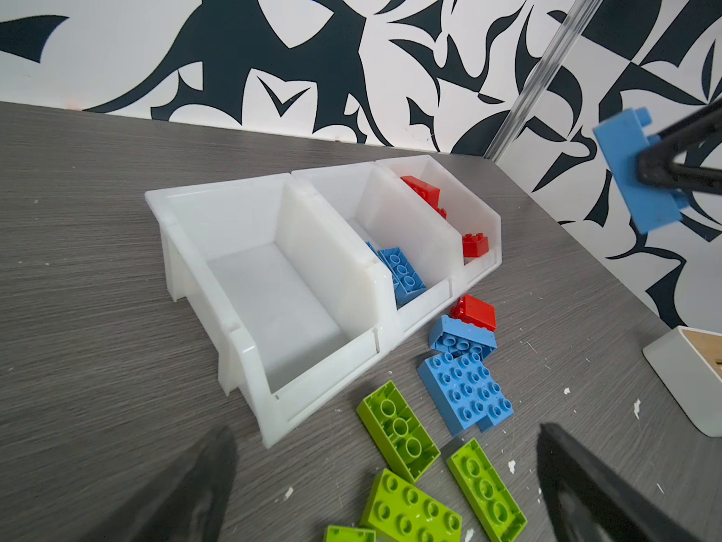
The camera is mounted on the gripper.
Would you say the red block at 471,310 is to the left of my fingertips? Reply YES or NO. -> NO
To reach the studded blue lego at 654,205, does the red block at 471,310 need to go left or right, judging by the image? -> right
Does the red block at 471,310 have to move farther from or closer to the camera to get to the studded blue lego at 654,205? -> closer
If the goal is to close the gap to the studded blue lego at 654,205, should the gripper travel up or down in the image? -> up
